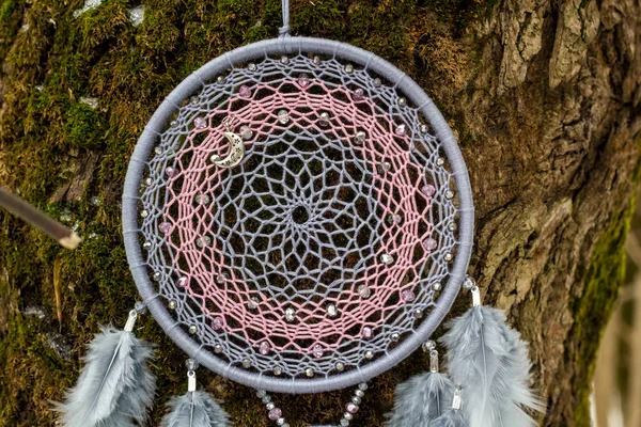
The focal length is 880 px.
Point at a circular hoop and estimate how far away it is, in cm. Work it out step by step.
Location: (158, 129)
Endpoints: (216, 59), (379, 373)
Size in pixels = √((379 − 216)² + (373 − 59)²) = 354 px
Real size ≈ 19.9 cm
Distance = focal length × real size / size in pixels = 880 × 19.9 / 354 = 49.5 cm
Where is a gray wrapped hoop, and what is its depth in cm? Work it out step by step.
Location: (216, 246)
Endpoints: (264, 41), (318, 390)
Size in pixels = √((318 − 264)² + (390 − 41)²) = 353 px
Real size ≈ 20.0 cm
Distance = focal length × real size / size in pixels = 880 × 20.0 / 353 = 49.9 cm
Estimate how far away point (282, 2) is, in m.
0.493
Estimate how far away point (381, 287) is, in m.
0.498
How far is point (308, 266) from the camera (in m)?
0.508
